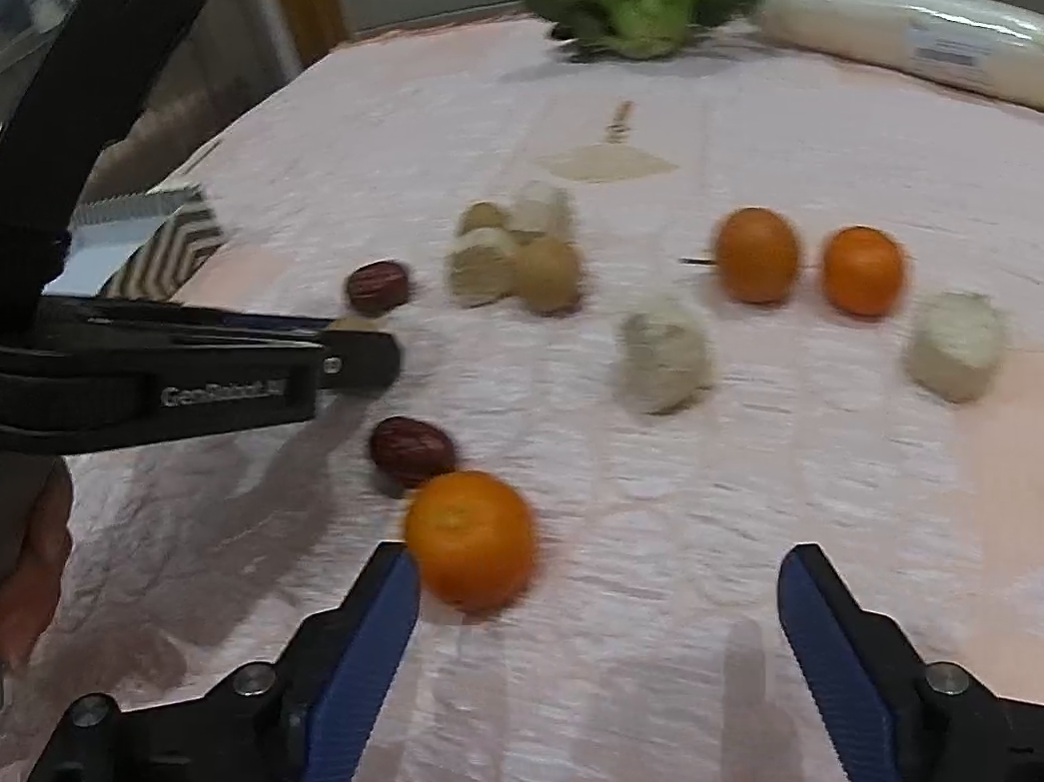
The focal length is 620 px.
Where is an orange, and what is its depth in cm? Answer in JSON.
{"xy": [470, 526], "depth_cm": 13.9}
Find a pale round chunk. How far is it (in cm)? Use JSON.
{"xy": [958, 342], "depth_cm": 16.4}
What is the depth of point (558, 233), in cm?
23.8
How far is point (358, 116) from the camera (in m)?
0.42
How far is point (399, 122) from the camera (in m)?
0.39
